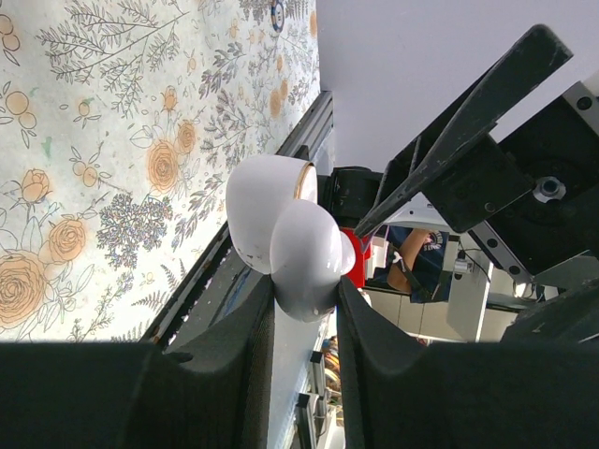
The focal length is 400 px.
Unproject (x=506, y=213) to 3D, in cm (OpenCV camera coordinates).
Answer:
(12.0, -0.6, 22.7)

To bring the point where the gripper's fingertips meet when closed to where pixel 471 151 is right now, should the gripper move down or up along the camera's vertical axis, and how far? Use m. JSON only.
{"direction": "up", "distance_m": 0.060}

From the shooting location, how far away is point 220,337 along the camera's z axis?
0.289 feet

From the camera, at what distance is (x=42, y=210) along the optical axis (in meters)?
0.234

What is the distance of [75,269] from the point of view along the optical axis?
0.260m

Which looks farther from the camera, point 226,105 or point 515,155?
point 226,105

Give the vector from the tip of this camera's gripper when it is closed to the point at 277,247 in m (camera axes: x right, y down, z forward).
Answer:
(-0.010, -0.013, -0.026)

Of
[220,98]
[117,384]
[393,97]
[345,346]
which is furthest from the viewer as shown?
[393,97]

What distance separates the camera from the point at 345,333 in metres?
0.104

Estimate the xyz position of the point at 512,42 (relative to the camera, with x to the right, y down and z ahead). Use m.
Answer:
(0.374, -0.320, 0.690)

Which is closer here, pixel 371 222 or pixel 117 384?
pixel 117 384

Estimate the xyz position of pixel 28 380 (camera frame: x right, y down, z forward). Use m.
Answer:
(-0.022, 0.013, 0.033)

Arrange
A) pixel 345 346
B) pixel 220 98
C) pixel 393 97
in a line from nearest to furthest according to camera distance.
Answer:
pixel 345 346
pixel 220 98
pixel 393 97

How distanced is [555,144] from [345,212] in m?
0.370

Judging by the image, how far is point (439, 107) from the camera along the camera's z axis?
799 millimetres

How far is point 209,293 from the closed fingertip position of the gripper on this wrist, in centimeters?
30.5

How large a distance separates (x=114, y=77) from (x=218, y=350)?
10.01 inches

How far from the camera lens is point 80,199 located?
0.259 metres

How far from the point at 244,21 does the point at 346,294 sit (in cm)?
41.1

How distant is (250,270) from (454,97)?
54.1 centimetres

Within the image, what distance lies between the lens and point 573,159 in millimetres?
199

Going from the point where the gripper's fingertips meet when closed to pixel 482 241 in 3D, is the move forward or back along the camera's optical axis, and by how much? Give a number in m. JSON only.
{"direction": "forward", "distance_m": 0.082}

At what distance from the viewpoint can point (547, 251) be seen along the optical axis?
0.724 ft

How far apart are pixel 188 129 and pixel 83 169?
4.85 inches

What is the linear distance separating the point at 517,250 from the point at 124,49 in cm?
28.5

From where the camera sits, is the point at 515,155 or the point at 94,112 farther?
the point at 94,112

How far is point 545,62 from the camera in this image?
17.1cm
